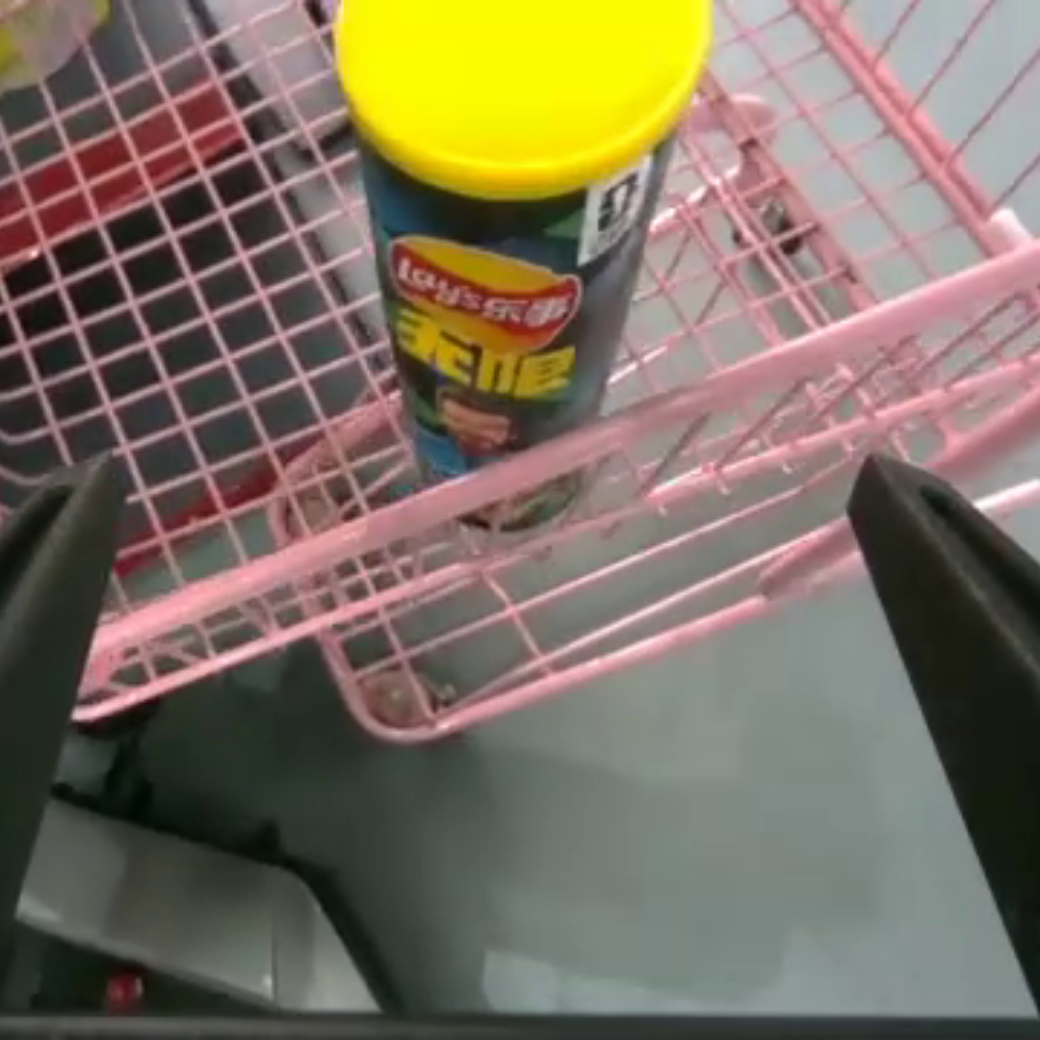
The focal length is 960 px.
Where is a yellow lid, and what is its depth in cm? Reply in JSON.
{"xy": [518, 96], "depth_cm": 17.4}
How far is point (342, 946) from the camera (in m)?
0.764
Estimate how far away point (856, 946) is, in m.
0.820
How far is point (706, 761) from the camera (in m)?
0.870
